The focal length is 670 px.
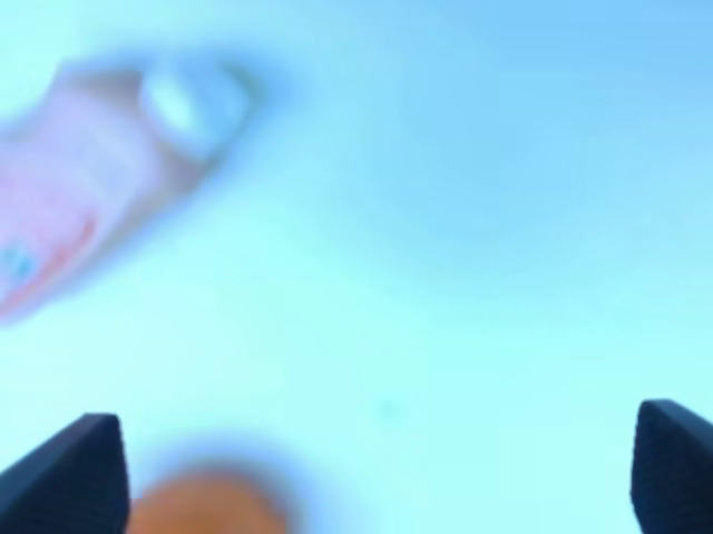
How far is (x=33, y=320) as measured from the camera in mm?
236

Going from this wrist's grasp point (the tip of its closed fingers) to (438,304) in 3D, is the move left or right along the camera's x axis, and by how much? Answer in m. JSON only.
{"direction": "right", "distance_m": 0.024}

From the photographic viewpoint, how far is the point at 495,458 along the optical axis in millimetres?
239

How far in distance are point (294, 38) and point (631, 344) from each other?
0.488 ft

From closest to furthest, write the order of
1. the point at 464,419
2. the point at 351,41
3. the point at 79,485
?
the point at 79,485 → the point at 351,41 → the point at 464,419

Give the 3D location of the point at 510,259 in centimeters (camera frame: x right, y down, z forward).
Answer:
(5.2, -0.4, 22.3)

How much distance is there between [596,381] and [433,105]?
0.355 ft

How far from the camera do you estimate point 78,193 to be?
0.738 ft

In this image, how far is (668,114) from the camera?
0.211m

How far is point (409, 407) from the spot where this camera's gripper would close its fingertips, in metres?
0.119

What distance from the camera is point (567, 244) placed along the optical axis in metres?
0.221

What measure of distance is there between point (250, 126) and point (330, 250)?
0.048 meters

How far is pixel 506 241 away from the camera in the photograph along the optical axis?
0.221 metres

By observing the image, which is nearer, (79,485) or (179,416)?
(79,485)

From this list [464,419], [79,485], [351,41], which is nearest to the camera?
[79,485]

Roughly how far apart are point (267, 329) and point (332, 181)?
5.6cm

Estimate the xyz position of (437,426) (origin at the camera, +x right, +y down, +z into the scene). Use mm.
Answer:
(29, 55, 237)

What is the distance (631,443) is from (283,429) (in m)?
0.121

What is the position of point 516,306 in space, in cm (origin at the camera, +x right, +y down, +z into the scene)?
(5.4, 1.2, 22.6)

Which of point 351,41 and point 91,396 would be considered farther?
point 91,396

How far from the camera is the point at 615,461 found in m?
0.236

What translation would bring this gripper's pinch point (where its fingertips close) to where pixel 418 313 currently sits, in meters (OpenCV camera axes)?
(0.017, -0.017, 0.109)

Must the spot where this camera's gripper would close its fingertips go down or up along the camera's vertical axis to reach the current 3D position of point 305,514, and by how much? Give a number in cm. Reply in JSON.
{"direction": "down", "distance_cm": 5.8}

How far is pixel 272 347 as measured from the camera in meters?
0.234

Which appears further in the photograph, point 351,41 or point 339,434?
point 339,434

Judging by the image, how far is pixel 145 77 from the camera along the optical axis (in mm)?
216

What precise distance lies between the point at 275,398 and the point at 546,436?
9.6 centimetres
